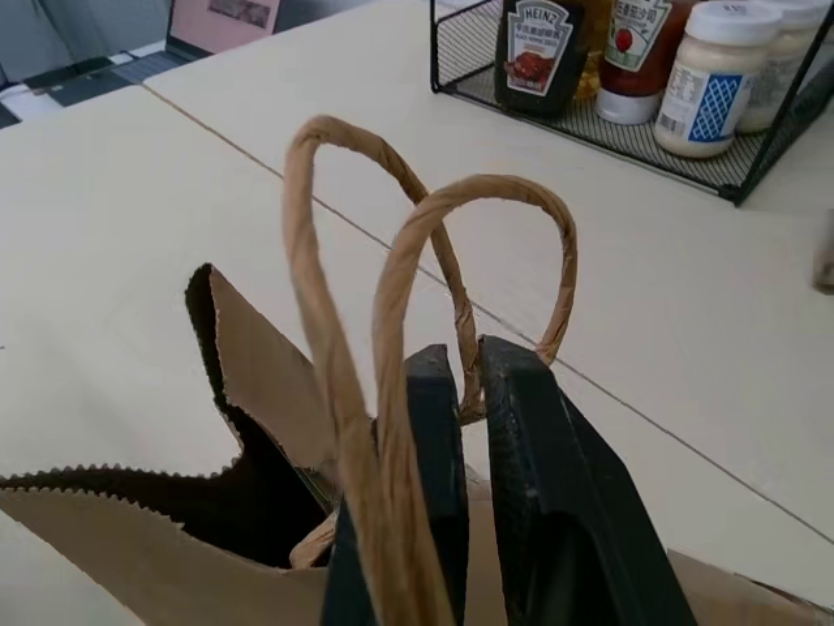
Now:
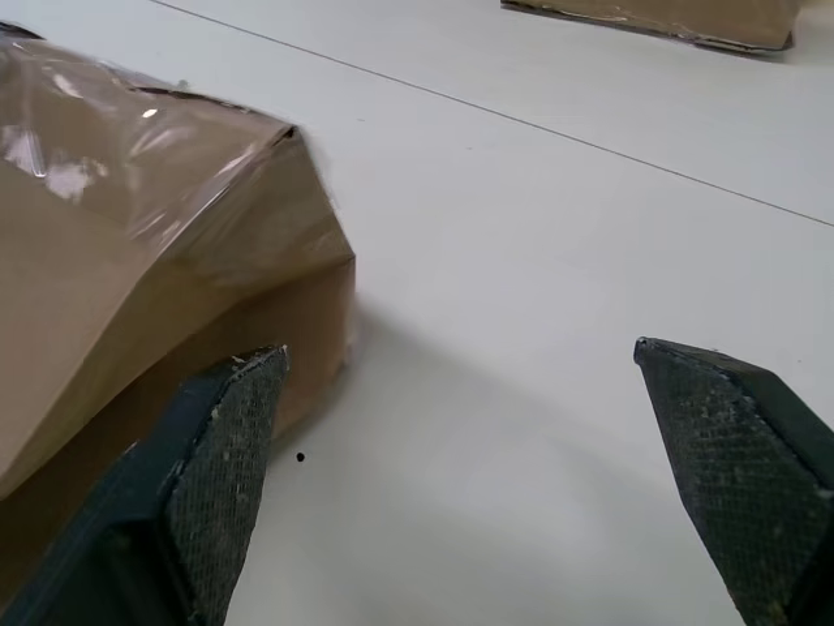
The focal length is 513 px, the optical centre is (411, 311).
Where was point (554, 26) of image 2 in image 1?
out of view
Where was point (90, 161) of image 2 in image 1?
out of view
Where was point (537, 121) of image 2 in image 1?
out of view
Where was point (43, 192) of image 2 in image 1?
out of view
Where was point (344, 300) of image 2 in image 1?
out of view
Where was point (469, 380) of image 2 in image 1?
out of view
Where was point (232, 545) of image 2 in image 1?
on the gripper
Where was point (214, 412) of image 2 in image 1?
on the gripper
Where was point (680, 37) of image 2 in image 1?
out of view
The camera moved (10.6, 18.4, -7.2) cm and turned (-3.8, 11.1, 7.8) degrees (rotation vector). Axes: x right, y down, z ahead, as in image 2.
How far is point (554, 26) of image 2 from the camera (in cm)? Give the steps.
Same point in image 1: out of view, so can't triangulate
Estimated depth ≈ 39.8 cm
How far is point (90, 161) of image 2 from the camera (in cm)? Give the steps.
Same point in image 1: out of view, so can't triangulate
Estimated depth ≈ 10.6 cm
